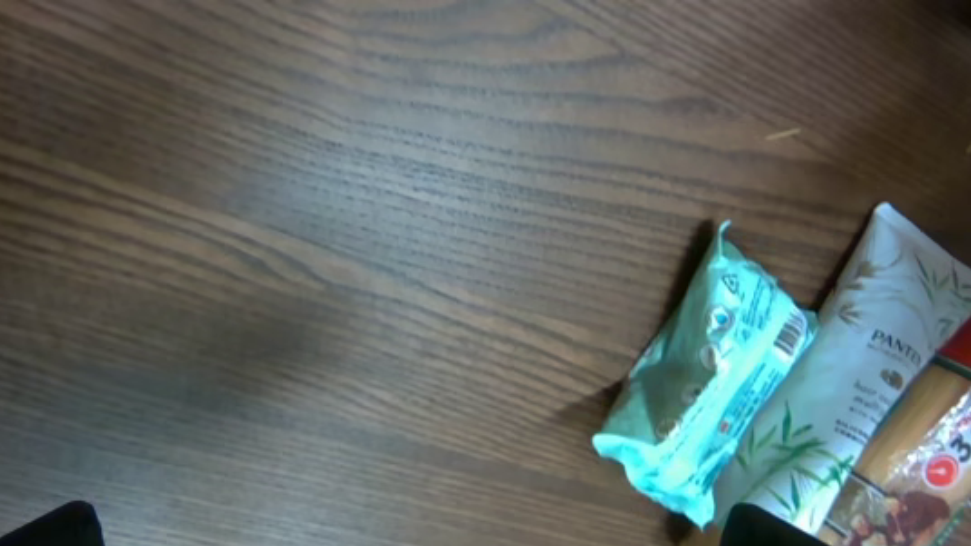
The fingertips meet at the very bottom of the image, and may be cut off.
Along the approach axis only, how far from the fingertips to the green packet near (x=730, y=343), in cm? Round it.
16 cm
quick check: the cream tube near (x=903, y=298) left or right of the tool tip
Right
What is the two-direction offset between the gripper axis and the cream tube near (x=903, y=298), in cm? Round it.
Right 25 cm; down 4 cm
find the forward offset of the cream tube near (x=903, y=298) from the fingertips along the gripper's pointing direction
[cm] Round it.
19 cm
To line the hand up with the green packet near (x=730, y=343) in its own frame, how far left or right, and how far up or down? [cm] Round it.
Right 15 cm; down 5 cm
